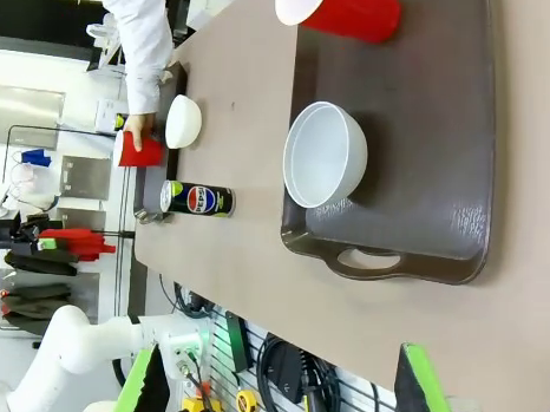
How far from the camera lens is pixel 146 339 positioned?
1037 millimetres

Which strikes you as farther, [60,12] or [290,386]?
[60,12]

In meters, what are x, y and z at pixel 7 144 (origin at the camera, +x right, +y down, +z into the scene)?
(-2.793, -0.688, 3.862)

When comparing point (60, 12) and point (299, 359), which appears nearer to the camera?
point (299, 359)

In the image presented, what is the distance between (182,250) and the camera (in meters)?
0.904

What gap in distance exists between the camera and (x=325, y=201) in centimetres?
42.3

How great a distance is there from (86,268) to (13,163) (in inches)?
55.07

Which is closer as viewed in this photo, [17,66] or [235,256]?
[235,256]

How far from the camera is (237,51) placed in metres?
0.759

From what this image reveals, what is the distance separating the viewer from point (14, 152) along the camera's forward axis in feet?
12.838

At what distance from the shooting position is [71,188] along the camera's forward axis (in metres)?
4.314

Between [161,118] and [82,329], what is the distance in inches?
22.57

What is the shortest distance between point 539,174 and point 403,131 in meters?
0.156

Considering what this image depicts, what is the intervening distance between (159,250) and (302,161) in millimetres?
649

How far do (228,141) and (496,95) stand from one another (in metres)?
0.510

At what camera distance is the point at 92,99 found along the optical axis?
4.335 meters

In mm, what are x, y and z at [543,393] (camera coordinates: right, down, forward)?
(210, 142, 263)

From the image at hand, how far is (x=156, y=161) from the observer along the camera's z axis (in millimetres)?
1060

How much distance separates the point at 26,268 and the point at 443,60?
458.4 cm

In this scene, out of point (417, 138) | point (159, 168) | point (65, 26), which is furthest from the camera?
point (65, 26)

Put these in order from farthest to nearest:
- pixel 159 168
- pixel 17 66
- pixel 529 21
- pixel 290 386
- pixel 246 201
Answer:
pixel 17 66, pixel 159 168, pixel 290 386, pixel 246 201, pixel 529 21

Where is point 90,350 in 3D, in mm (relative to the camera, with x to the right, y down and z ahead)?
(-452, 346, 937)

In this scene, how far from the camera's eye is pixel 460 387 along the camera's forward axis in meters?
0.329
